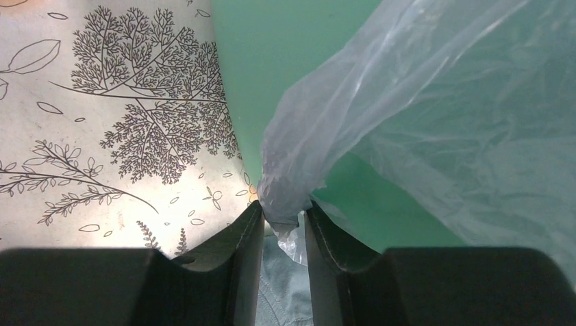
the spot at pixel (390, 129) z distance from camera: 10.4 centimeters
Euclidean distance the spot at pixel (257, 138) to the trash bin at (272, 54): 5.4 centimeters
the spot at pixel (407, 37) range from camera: 9.4 centimeters
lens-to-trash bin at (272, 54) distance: 13.0 centimeters
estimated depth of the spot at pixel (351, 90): 10.5 centimeters
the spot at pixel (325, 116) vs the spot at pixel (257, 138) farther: the spot at pixel (257, 138)
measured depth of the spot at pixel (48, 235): 13.3 centimeters
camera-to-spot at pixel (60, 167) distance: 13.0 centimeters
